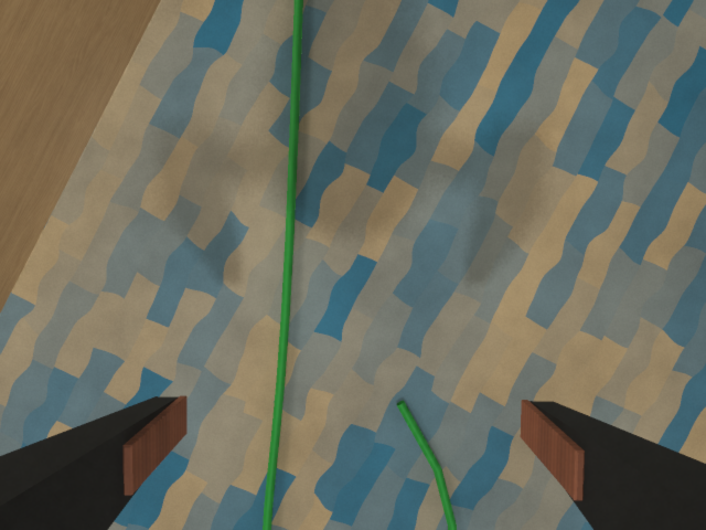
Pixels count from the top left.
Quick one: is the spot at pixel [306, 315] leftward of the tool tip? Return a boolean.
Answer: true
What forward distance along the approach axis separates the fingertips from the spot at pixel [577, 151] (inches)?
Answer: roughly 4.0 inches
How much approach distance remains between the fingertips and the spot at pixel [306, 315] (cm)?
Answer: roughly 9.7 centimeters
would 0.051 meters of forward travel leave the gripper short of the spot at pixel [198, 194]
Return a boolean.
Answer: true
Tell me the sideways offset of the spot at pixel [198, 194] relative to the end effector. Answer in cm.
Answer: 8.2 centimeters to the left
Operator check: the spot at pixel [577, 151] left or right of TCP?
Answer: right
